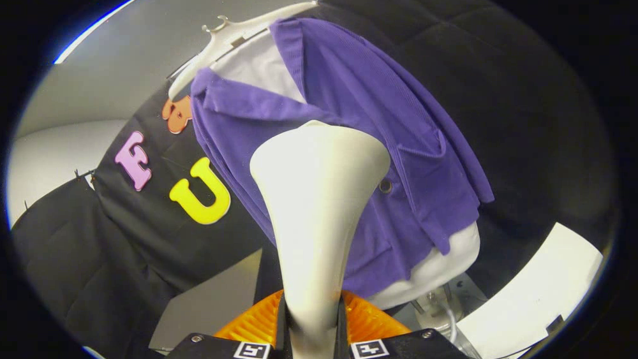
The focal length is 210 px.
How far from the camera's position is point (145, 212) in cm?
69.7

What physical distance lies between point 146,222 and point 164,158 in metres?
0.356

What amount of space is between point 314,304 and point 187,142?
82.9 centimetres

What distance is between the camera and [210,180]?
72.1 centimetres

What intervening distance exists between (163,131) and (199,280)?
30.82 inches

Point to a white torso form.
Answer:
[443, 263]

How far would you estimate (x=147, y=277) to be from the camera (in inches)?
25.57

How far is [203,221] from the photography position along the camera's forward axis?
73.9 centimetres

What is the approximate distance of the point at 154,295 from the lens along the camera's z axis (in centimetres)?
60.8

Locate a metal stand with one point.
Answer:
(436, 311)

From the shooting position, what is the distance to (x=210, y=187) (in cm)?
72.7

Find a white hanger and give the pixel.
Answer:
(233,34)

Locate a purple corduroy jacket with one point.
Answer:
(414,189)

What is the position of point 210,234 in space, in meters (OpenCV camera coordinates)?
(-0.442, 0.248, 0.745)

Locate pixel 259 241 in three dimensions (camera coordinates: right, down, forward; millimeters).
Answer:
(-233, 280, 767)

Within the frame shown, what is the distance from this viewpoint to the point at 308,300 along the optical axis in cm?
9.6

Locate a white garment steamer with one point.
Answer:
(315, 212)

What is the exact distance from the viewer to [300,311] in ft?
0.306

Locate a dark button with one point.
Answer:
(385, 185)

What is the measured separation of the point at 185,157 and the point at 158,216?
0.335 metres
